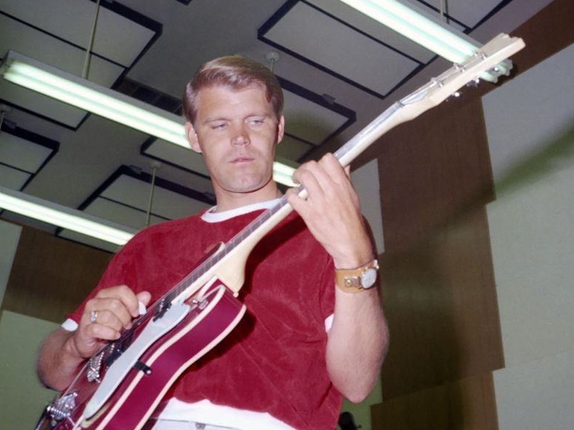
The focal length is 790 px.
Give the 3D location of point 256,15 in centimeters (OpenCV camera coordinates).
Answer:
(-19, -122, 484)

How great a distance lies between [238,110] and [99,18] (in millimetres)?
3387

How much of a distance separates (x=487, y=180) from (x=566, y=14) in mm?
1083

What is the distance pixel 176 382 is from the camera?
1.37 metres

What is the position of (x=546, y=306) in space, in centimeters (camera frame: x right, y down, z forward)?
(135, 47, 407)

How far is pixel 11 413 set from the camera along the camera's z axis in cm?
601

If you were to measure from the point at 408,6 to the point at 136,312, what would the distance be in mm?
2430

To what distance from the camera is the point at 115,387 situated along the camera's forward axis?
1.33 metres

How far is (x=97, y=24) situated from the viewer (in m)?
4.84

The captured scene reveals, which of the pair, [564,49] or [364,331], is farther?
[564,49]

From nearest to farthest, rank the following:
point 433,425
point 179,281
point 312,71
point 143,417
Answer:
point 143,417
point 179,281
point 433,425
point 312,71

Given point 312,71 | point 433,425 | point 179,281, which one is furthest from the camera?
point 312,71

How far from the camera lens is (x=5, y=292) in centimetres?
644

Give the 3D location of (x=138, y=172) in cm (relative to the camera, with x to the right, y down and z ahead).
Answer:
(-115, -33, 622)

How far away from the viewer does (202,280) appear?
141 cm

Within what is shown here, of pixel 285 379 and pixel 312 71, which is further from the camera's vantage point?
pixel 312 71

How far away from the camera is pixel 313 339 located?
1422 mm

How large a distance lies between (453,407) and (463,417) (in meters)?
0.11

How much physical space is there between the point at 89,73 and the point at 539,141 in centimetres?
291

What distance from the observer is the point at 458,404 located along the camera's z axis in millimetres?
4345

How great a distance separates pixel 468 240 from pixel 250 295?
135 inches

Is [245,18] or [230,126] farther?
[245,18]

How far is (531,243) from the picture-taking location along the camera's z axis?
428 centimetres
